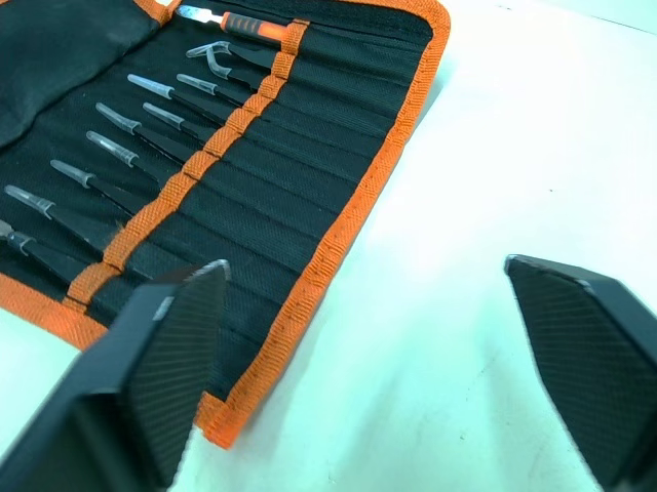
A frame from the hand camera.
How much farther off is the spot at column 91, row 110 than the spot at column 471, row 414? 0.069 metres
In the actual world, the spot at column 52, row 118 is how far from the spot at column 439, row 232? 0.179 metres
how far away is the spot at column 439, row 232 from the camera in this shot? 0.150 metres
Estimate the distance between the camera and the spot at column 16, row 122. 0.175 metres
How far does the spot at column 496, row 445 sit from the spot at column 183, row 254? 0.117 metres
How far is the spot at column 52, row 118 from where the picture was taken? 0.180 metres
